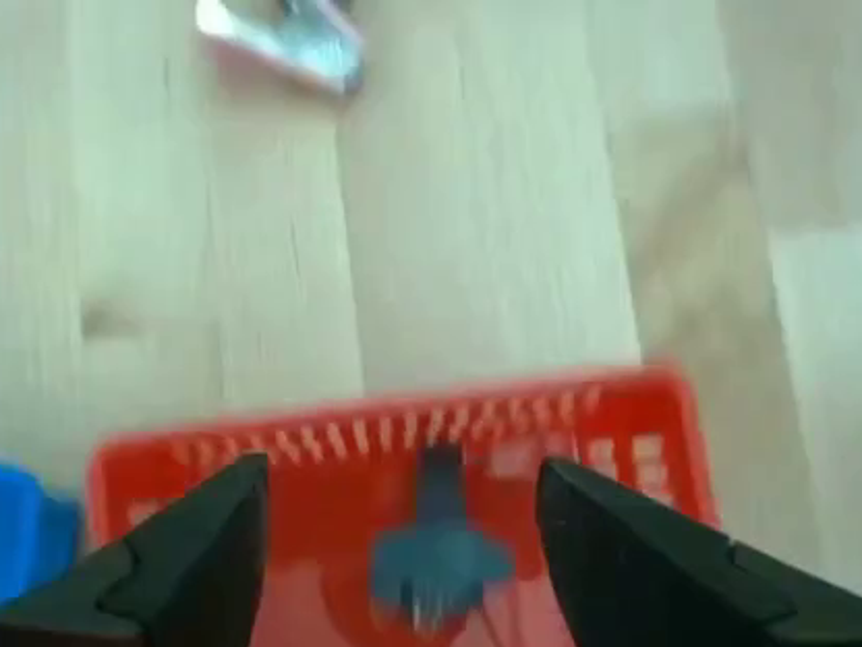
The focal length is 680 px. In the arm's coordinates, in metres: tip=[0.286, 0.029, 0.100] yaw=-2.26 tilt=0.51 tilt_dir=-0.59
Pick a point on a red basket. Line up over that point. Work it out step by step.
Red basket: at (392, 488)
Spot straight below the gripper: (399, 477)
Offset right in the picture ~ -0.002 m
Offset up in the picture ~ -0.003 m
Picture right, in the arm's axes = (cos(yaw), sin(yaw)) = (cos(-2.26), sin(-2.26)) = (-0.636, -0.772)
Picture up, in the arm's axes = (-sin(yaw), cos(yaw)) = (0.772, -0.636)
Move = offset right * picture right + offset up * picture up = -0.002 * (-0.636, -0.772) + (-0.003) * (0.772, -0.636) = (-0.001, 0.003) m
Goal = tip + move = (0.286, 0.029) + (-0.001, 0.003) = (0.285, 0.032) m
Distance to move = sqrt((-0.001)**2 + 0.003**2) = 0.003 m
Already lined up (within 0.02 m)? 0.003 < 0.02, so yes
